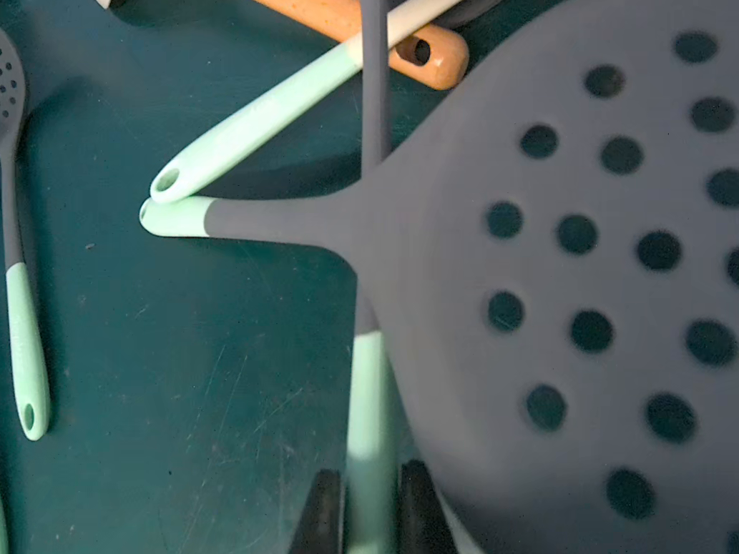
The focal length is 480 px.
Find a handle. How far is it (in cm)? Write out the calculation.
Position in the image: (28, 351)
Edges: (15, 263), (37, 439)
Size in pixels = sqrt((37 - 15)^2 + (439 - 263)^2) = 177 px
Physical size: about 10.6 cm
Distance = focal length * physical size / size in pixels = 480 * 10.6 / 177 = 28.7 cm
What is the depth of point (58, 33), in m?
0.396
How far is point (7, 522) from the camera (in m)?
0.272
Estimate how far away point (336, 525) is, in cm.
7.6
